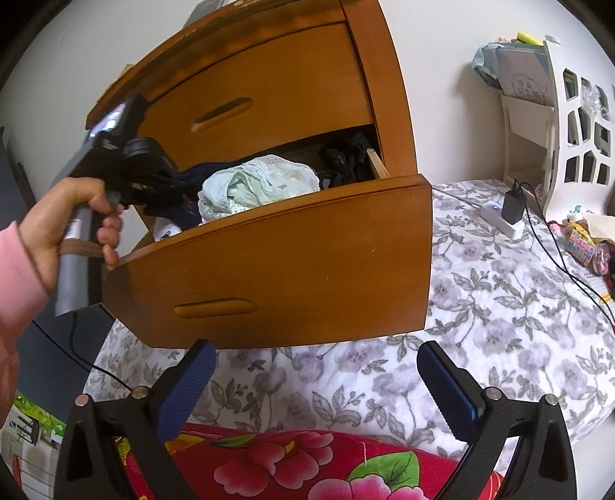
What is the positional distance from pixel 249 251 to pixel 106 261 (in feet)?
0.415

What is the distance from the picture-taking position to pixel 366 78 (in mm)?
237

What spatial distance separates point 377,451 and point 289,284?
0.143 metres

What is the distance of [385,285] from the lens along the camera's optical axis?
6.82 inches

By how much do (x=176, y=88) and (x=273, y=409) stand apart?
494 millimetres

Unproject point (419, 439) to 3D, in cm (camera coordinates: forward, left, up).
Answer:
(20.5, -13.7, -23.0)

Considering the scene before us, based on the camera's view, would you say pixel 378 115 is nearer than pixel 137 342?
Yes

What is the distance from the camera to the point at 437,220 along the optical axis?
515 mm

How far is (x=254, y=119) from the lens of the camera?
0.290m

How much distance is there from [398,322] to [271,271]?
12.3 cm

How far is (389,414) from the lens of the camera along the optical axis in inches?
9.69

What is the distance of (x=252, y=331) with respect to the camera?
0.228 metres

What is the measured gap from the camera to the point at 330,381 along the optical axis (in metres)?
0.311

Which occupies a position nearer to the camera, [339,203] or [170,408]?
[170,408]

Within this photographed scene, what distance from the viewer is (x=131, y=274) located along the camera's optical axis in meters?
0.194

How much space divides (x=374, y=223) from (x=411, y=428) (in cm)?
26.5

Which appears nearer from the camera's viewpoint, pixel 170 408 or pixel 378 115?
pixel 170 408

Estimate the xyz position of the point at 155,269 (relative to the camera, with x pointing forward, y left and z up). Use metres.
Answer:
(0.185, 0.136, -0.015)

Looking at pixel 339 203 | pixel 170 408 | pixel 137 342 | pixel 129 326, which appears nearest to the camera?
pixel 170 408

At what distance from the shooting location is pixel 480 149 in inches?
22.68

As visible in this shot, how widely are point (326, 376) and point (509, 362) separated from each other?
0.920 ft

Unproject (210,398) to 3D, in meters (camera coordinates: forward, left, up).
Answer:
(0.334, 0.171, -0.251)

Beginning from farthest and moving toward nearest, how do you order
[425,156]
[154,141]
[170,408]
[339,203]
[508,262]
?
[425,156] > [508,262] > [154,141] > [339,203] > [170,408]
